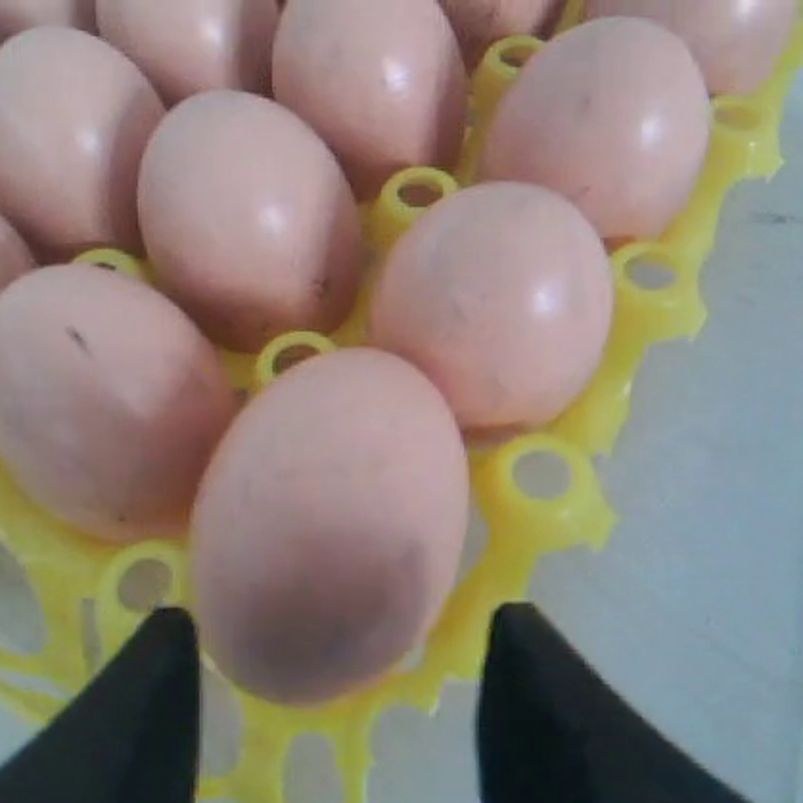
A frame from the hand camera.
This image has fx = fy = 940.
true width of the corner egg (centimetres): 3.9
